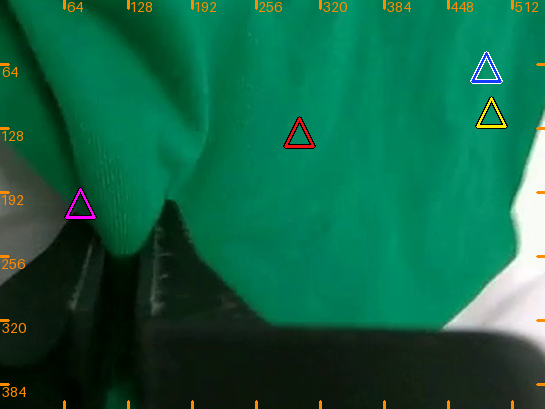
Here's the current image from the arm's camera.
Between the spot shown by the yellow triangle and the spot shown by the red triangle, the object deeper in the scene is the spot shown by the yellow triangle.
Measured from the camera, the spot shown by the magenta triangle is 12cm away.
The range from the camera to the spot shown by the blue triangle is 27cm.
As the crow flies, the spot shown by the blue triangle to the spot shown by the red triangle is 12cm.
